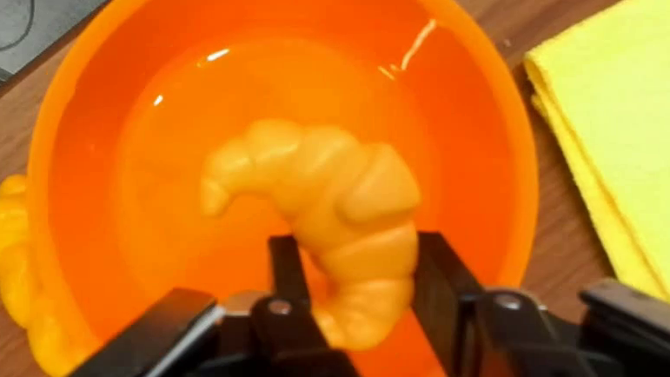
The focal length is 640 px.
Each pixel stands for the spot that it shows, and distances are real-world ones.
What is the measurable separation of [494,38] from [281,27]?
8.0 cm

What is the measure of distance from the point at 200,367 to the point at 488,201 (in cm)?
13.4

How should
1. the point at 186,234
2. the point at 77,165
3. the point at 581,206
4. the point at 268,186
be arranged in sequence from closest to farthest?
the point at 268,186
the point at 77,165
the point at 186,234
the point at 581,206

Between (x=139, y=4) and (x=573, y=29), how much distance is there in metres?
0.152

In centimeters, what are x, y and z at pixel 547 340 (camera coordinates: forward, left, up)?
(11.4, -3.6, -2.6)

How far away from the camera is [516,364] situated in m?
0.104

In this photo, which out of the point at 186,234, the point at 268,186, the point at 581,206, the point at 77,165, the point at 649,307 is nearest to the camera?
the point at 649,307

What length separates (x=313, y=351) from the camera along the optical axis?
0.104 metres

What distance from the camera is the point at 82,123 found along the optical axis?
19.8cm

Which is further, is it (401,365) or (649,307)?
(401,365)

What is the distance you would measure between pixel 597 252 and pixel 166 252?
0.163 m

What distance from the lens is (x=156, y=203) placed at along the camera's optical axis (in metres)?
0.229

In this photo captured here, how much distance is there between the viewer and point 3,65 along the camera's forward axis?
0.908 meters

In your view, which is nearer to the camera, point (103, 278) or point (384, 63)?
point (103, 278)

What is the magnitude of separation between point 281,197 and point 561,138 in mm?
125

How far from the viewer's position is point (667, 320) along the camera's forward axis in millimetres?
127

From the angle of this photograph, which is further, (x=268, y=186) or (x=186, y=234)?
(x=186, y=234)

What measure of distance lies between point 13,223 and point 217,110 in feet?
0.269

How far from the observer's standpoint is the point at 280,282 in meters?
0.138

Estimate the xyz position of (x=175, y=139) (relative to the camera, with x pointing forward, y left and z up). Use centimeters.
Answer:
(23.0, 5.8, 1.8)

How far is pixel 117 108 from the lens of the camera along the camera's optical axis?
0.213 metres

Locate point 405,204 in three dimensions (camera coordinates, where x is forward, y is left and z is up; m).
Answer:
(0.160, -0.017, -0.004)

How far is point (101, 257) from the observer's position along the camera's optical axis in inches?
8.39
